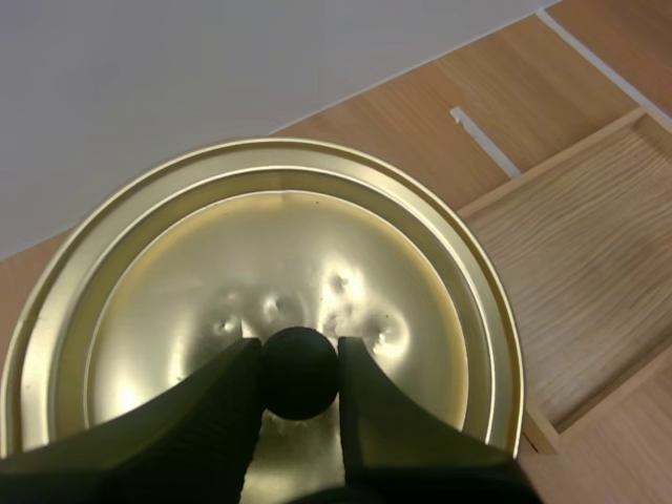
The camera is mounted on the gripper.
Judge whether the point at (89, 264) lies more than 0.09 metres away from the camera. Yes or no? yes
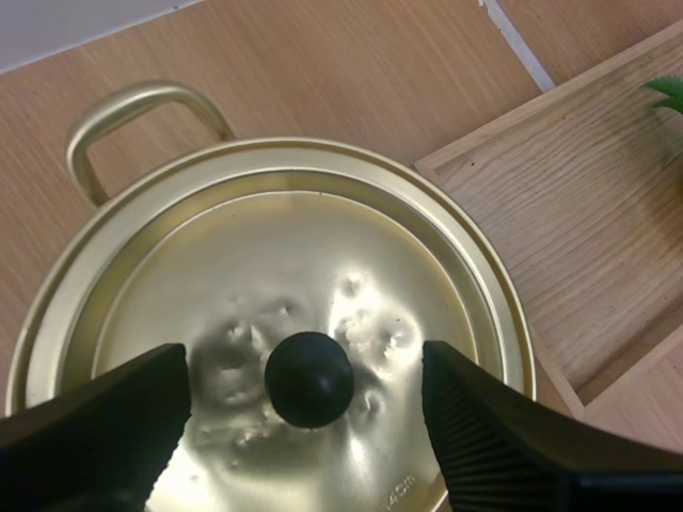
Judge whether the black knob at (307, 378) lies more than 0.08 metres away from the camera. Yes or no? yes
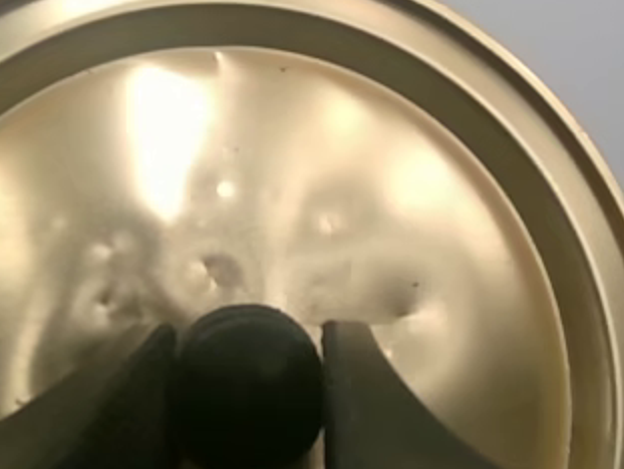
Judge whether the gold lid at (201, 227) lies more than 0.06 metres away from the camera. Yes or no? yes
